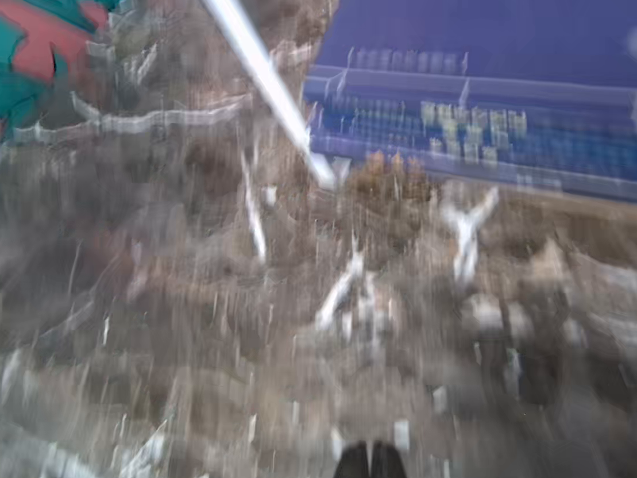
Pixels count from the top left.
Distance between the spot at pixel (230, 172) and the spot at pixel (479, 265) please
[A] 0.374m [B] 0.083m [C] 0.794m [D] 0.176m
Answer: [D]
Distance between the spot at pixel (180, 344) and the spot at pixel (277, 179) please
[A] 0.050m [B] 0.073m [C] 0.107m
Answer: [C]
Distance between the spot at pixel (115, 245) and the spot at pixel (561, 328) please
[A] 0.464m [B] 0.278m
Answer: [B]
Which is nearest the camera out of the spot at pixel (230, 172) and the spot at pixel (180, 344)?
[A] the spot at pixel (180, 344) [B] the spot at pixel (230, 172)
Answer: [A]
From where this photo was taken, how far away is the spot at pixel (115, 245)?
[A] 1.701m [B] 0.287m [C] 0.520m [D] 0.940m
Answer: [B]
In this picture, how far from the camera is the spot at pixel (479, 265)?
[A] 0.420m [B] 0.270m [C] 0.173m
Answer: [C]
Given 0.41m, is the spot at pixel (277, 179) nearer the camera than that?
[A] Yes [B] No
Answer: [A]
